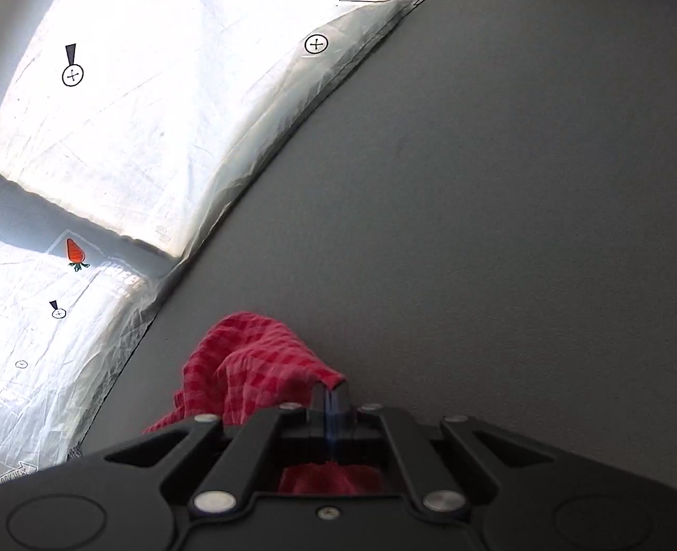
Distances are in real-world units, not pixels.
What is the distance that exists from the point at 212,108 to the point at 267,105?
0.074 m

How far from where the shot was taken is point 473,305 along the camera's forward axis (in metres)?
0.225

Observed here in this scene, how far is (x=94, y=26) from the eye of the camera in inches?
12.02

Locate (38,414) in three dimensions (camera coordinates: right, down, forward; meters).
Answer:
(-0.695, 0.313, 0.666)

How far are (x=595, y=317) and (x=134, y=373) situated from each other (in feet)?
2.098

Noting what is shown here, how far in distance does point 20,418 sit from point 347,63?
38.78 inches

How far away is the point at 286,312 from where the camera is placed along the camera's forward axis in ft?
1.142

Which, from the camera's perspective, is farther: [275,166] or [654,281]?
[275,166]

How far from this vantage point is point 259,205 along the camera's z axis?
46.6 centimetres

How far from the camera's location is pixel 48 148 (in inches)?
14.56

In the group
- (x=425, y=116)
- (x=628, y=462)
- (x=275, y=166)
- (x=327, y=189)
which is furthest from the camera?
(x=275, y=166)

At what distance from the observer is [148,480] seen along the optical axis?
5.6cm

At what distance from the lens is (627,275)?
16.4 cm

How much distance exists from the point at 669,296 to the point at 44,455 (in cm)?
115.3

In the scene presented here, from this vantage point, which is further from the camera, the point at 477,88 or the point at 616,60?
the point at 477,88

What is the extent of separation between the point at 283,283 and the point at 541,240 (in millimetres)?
237

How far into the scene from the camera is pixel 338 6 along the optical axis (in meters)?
0.417

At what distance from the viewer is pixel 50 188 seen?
0.404 metres

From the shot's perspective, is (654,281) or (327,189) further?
(327,189)

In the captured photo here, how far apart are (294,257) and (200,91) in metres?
0.246

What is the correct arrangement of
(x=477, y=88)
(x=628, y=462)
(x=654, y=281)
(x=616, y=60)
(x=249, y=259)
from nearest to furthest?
(x=628, y=462), (x=654, y=281), (x=616, y=60), (x=477, y=88), (x=249, y=259)

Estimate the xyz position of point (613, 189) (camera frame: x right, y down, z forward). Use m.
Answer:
(0.160, -0.052, 0.183)

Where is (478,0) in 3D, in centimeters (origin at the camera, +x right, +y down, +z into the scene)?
(15.5, -30.7, 33.5)
